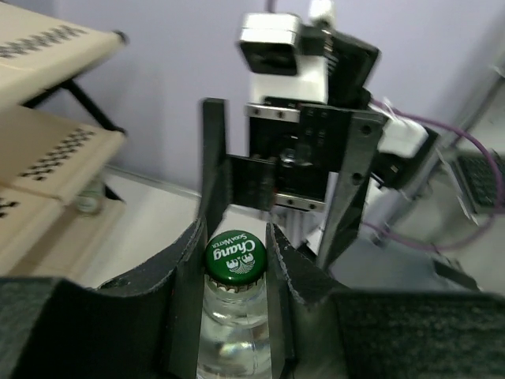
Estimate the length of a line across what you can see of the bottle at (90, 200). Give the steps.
True span ≈ 7.8 cm
Opposite edges: (81, 212), (104, 186)
Span in the image = sqrt((104 - 81)^2 + (212 - 186)^2) = 35 px
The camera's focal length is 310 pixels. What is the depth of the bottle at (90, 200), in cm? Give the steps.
Distance from the camera = focal length * true span / span in the image = 310 * 7.8 / 35 = 69.1 cm
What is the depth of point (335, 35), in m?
0.26
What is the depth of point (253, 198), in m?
0.28
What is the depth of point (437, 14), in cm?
62.5
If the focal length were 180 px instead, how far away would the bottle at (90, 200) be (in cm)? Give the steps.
Distance from the camera = focal length * true span / span in the image = 180 * 7.8 / 35 = 40.1 cm
